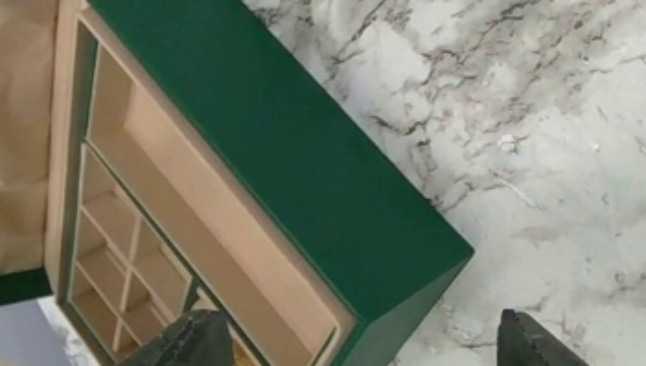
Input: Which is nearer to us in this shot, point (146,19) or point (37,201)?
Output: point (146,19)
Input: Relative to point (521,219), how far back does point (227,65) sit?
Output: ~1.8 inches
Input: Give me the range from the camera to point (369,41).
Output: ~11.7 inches
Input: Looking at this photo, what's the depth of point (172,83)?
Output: ~11.9 inches
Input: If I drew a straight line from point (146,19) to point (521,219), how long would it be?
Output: ~6.4 inches
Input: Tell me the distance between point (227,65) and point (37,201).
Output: ~6.7 inches
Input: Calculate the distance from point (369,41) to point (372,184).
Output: ~2.1 inches
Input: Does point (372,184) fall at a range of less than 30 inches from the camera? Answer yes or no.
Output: yes
